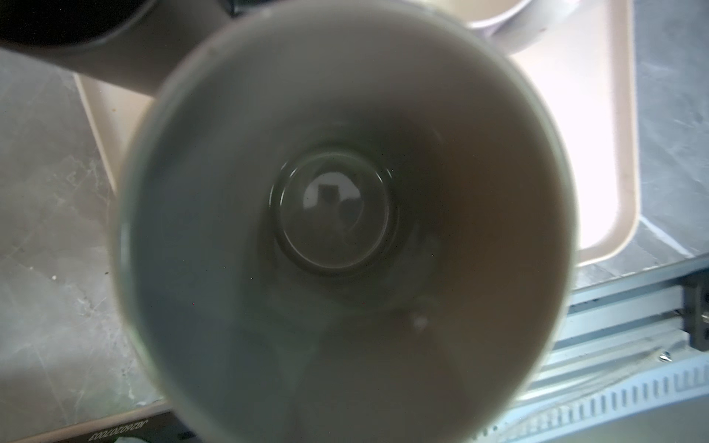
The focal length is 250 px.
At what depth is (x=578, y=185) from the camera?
0.204 m

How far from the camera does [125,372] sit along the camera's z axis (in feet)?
0.650

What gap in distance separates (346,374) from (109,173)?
19.5cm

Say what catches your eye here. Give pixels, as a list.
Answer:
- grey mug (345, 230)

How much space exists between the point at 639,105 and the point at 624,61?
42 mm

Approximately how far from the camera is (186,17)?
0.090 meters

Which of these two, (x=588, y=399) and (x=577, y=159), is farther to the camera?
(x=588, y=399)

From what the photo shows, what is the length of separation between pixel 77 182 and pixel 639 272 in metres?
0.463

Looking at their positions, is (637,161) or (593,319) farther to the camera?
(593,319)

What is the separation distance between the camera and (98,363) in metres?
0.196

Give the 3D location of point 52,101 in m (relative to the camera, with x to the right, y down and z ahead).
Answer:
(-0.200, -0.074, 0.170)

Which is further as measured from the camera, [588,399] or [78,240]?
[588,399]

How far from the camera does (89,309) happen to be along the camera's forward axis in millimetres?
189

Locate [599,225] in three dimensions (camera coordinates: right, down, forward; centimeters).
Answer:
(21.5, 0.7, 21.0)

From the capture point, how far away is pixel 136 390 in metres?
0.201

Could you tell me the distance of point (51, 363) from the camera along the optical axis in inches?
7.59

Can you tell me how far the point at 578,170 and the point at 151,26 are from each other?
0.926ft

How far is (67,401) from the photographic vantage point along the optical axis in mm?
198
